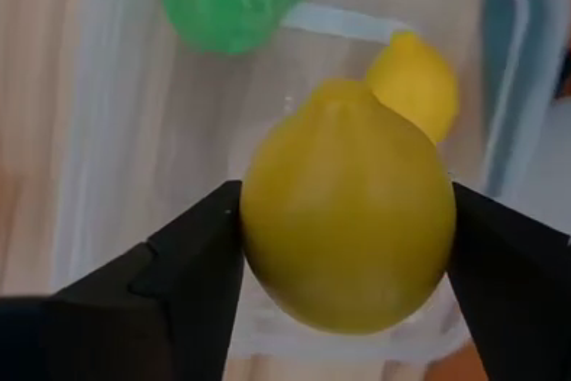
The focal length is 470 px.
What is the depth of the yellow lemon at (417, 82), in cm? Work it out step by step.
Real size ≈ 4.2 cm
Edge pixels: (380, 54), (457, 113)
Size in the image = √((457 - 380)² + (113 - 54)²) = 97 px
Distance from the camera = focal length × real size / size in the image = 470 × 4.2 / 97 = 20.4 cm
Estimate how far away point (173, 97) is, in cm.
21.7
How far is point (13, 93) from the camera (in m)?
0.20
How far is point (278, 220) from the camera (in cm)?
8.5
